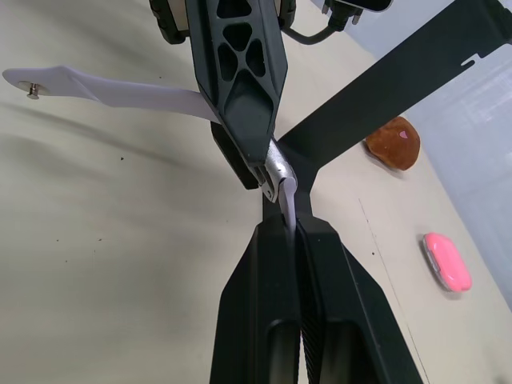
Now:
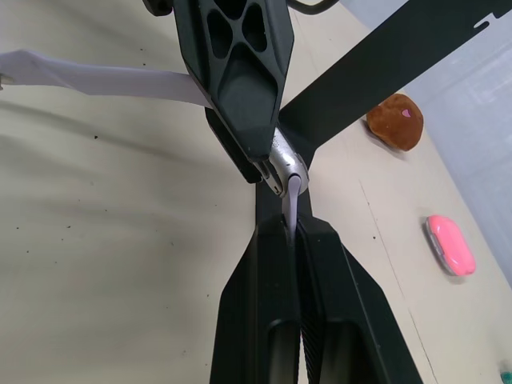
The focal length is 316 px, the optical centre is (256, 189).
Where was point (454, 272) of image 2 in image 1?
[450, 288]
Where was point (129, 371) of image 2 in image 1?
[155, 366]
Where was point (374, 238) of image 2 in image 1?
[372, 253]
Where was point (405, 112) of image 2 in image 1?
[402, 133]
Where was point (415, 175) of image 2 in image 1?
[413, 194]
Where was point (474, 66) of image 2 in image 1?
[469, 89]
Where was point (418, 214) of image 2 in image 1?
[416, 232]
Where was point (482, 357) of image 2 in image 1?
[478, 371]
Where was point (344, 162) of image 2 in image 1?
[345, 181]
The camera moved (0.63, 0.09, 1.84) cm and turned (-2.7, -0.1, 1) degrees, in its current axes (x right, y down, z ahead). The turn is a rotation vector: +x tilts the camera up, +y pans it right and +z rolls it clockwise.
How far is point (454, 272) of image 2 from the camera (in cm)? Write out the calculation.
Same point in image 1: (450, 288)
Lens distortion: small
Without the rotation = (450, 288) rotated by (2.7, 0.1, -1) degrees = (450, 269)
Disparity in x = 450 - 454 = -4 px, too small to triangulate
Estimated depth ≈ 35.7 cm
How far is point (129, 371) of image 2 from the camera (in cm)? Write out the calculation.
Same point in image 1: (155, 366)
Lens distortion: small
Without the rotation = (155, 366) rotated by (2.7, 0.1, -1) degrees = (161, 349)
Disparity in x = 161 - 129 = 32 px
Pixels from centre = 161 - 256 = -95 px
Depth = (focal length × move right - pixels from centre × move ahead) / disparity = (316 × 0.63 - (-95) × 1.84) / 32 = (199.08 - (-174.8)) / 32 = 373.88 / 32 = 11.7 cm
